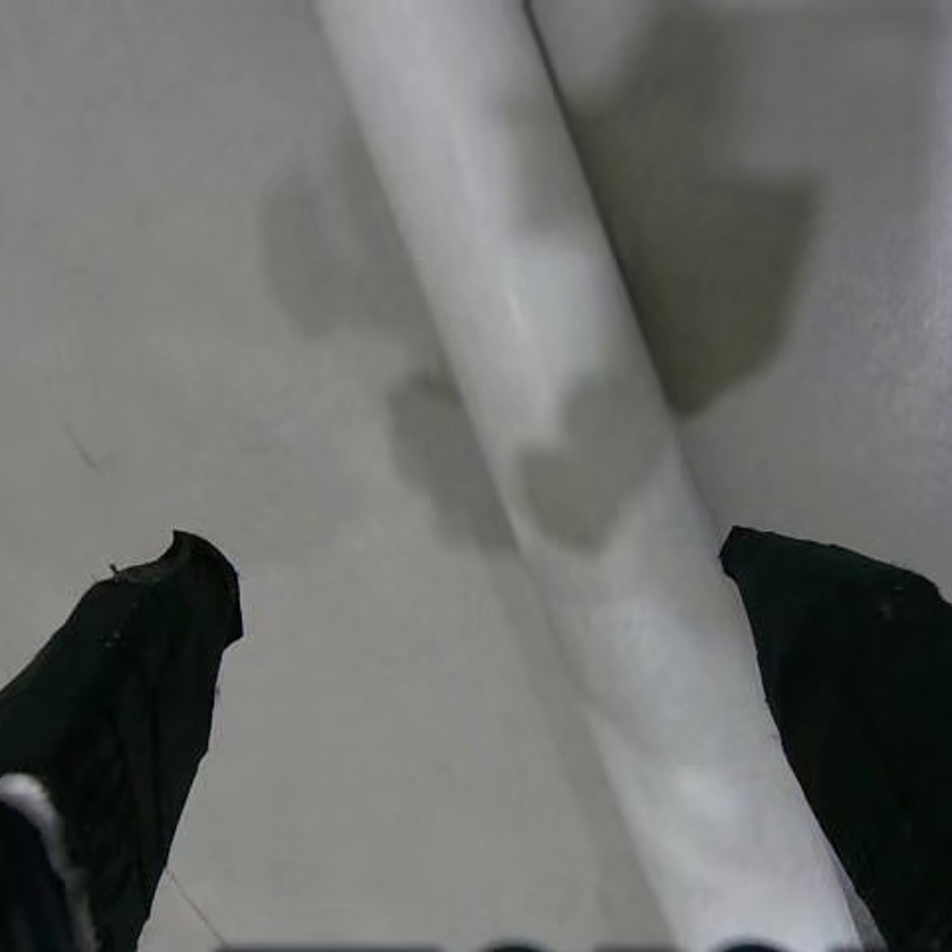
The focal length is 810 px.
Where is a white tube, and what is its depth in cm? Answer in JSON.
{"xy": [445, 78], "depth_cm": 13.1}
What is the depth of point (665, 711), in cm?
15.6
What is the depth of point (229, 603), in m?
0.102
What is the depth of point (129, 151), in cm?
19.1
